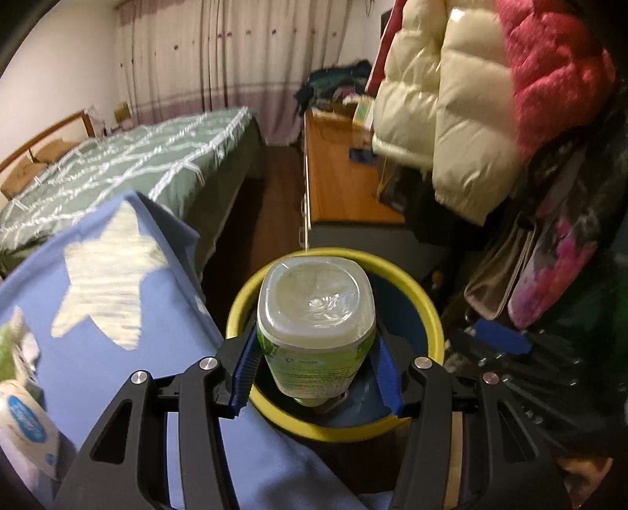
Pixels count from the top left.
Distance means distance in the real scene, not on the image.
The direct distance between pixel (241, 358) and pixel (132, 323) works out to 0.17 m.
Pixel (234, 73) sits 2.01 m from the camera.
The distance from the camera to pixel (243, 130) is 1.46 m.
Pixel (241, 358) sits 0.08 m from the camera.
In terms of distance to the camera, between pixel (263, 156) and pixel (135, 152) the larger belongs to pixel (263, 156).
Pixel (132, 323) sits 0.17 m from the camera.
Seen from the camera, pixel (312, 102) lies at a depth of 1.74 m.
